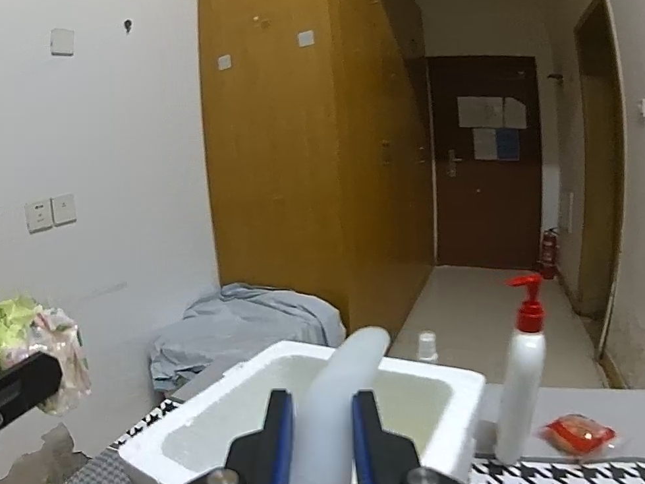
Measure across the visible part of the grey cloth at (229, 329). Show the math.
Actual size ≈ 67.7 cm
Opposite edges: (150, 351), (327, 303)
Size in pixels = √((327 − 150)² + (351 − 303)²) = 183 px
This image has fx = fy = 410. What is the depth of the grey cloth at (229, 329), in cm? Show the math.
Distance = focal length × actual size ÷ size in pixels = 410 × 67.7 ÷ 183 = 151.7 cm
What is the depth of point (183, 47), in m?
1.345
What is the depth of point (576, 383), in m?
1.726
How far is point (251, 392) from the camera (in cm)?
29.4
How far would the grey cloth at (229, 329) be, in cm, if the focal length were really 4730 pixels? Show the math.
Distance = focal length × actual size ÷ size in pixels = 4730 × 67.7 ÷ 183 = 1749.8 cm
